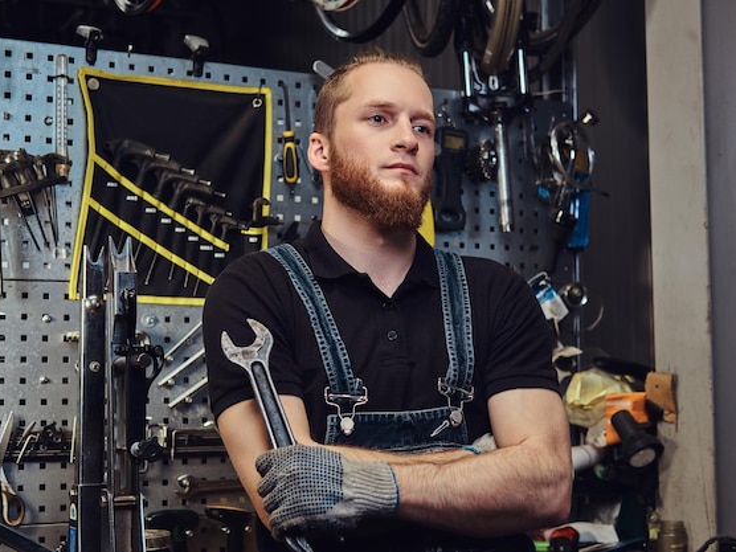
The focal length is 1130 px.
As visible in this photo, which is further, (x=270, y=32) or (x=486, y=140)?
(x=270, y=32)

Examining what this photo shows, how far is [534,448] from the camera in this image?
6.38ft

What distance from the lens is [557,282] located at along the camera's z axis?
388 cm

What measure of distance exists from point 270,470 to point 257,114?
6.64 feet

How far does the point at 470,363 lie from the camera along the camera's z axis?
2.07 m

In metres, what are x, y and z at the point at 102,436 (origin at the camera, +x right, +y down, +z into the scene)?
(-0.61, 0.37, 2.60)

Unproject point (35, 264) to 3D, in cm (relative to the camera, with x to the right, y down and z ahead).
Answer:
(-95, -3, 325)

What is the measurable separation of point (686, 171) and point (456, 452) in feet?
5.00

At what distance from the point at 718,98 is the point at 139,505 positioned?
1887mm

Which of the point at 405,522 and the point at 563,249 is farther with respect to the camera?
the point at 563,249

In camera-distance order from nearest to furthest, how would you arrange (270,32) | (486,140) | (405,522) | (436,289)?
(405,522), (436,289), (486,140), (270,32)

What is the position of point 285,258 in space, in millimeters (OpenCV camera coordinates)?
(-155, -32, 2125)

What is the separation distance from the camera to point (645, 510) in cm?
333

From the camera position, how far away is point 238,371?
1.96 m

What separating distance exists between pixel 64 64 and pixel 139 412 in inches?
50.2

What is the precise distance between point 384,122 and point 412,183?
14cm

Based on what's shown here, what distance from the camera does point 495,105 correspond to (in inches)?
147

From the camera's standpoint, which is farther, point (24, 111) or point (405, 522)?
point (24, 111)

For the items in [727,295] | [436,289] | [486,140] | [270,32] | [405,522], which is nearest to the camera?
[405,522]

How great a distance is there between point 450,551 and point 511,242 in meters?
2.04

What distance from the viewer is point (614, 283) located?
13.4 ft

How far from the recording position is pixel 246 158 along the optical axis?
354cm

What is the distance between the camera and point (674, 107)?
3223mm
